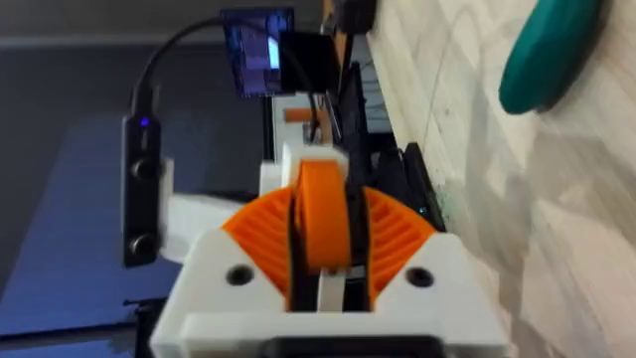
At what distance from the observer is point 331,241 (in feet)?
0.445

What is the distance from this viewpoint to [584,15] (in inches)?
7.51

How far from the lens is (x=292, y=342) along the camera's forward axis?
0.284 ft

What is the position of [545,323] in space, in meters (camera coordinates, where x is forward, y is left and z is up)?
(0.256, -0.157, -0.106)

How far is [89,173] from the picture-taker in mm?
2224

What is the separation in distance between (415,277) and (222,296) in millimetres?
60

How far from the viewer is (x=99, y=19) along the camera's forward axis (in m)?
2.702

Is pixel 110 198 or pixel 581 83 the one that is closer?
pixel 581 83

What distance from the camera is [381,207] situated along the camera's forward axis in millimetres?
155

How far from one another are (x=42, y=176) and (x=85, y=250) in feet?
1.909

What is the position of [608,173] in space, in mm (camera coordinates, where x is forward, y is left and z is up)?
(198, -156, 0)

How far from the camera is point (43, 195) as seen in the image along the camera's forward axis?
2.129m

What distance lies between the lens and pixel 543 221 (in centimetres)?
25.1

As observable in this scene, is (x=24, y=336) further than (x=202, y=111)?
No

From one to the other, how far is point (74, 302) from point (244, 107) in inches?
60.07

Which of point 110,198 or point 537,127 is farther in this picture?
point 110,198

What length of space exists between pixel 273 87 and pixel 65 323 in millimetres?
1623

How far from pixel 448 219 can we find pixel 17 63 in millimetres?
3269

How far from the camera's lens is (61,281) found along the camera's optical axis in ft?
6.312

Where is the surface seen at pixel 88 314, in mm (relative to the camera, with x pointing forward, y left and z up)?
(1865, 1200, -725)

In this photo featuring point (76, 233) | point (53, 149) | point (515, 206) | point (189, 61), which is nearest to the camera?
point (515, 206)

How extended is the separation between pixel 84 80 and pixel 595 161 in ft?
10.021

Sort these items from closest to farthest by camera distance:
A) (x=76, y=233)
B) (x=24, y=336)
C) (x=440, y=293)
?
1. (x=440, y=293)
2. (x=24, y=336)
3. (x=76, y=233)
